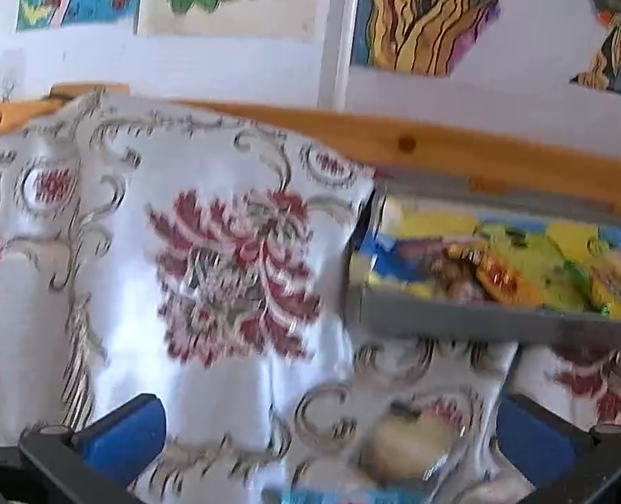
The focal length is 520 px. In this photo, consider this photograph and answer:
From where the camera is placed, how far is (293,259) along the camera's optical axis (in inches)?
16.51

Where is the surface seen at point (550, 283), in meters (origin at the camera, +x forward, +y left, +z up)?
(0.471, -0.236, -0.030)

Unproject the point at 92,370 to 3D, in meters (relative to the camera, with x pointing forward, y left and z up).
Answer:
(0.263, 0.121, -0.064)

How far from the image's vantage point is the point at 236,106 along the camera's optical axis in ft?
2.047

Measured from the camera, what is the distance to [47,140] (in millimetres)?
440

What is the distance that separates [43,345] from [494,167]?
1.680 ft

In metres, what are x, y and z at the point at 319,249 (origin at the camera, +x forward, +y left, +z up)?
(0.440, -0.008, 0.002)

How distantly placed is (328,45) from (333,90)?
6.1 centimetres

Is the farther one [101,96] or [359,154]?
[359,154]

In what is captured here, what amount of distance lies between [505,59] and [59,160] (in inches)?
21.37

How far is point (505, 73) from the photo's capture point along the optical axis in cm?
61.7

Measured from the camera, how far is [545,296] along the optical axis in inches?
17.59

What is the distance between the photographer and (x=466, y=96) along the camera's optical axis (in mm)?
635

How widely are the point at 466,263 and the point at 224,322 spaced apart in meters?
0.217

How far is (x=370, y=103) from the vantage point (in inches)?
25.95

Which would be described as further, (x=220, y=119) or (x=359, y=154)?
(x=359, y=154)

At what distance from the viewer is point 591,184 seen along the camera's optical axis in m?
0.567

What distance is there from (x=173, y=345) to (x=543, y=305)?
305 mm

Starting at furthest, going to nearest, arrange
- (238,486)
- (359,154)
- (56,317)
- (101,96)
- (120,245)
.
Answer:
1. (359,154)
2. (101,96)
3. (120,245)
4. (56,317)
5. (238,486)

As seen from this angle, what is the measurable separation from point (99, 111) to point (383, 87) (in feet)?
1.188

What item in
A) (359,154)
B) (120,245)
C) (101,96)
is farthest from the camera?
(359,154)

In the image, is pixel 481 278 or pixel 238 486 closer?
pixel 238 486

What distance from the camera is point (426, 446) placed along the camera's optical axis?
0.938ft
